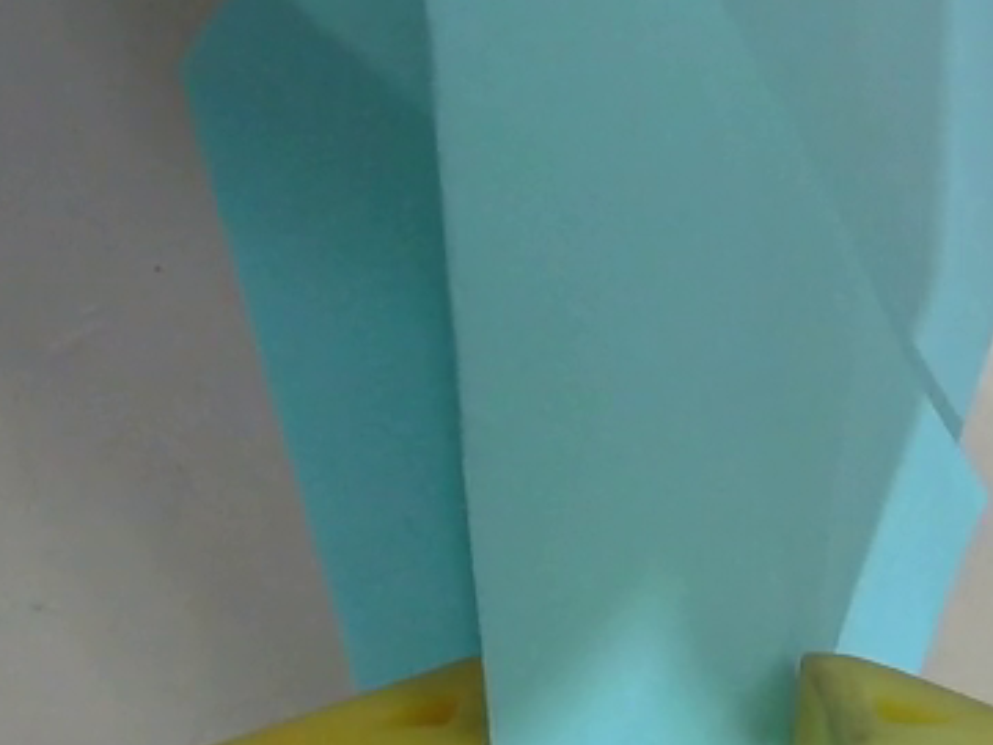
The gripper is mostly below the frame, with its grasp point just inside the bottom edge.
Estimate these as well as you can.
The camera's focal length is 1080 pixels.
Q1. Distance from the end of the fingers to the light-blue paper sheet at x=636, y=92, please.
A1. ~7.1 cm

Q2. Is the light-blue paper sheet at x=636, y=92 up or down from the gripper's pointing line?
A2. up

